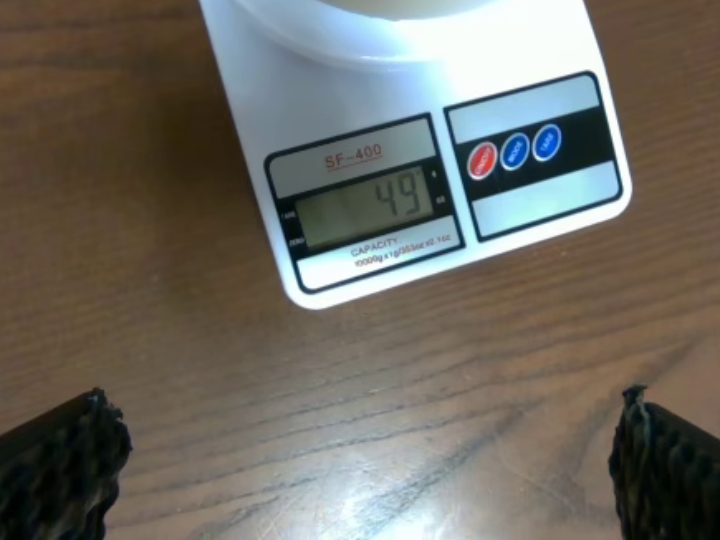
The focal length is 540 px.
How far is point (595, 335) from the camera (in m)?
0.23
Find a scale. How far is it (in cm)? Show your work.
Location: (429, 126)
Endpoints: (237, 131), (591, 28)
Span in the image = sqrt((591 - 237)**2 + (131 - 28)**2) = 369 px
True span ~ 14.9 cm
Distance = focal length * true span / span in the image = 540 * 14.9 / 369 = 21.8 cm
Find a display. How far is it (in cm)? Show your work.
Location: (386, 201)
Endpoints: (304, 225), (426, 190)
Span in the image = sqrt((426 - 304)**2 + (225 - 190)**2) = 127 px
True span ~ 5.0 cm
Distance = focal length * true span / span in the image = 540 * 5.0 / 127 = 21.3 cm
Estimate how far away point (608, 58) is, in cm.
24.5
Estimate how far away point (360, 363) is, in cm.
22.0
